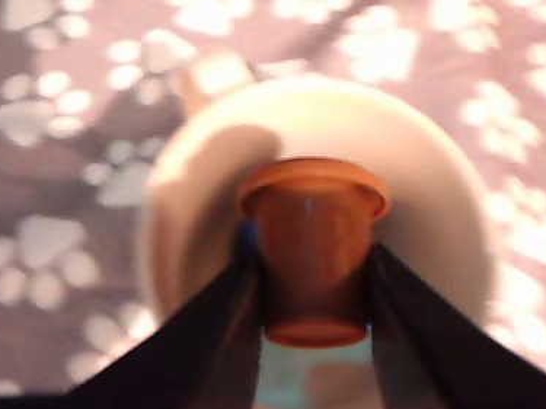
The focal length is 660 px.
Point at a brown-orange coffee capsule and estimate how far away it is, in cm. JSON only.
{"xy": [315, 210], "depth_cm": 12.1}
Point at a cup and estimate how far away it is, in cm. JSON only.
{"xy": [246, 124], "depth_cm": 16.6}
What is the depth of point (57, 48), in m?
0.25
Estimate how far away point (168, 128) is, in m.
0.24
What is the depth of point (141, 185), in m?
0.22
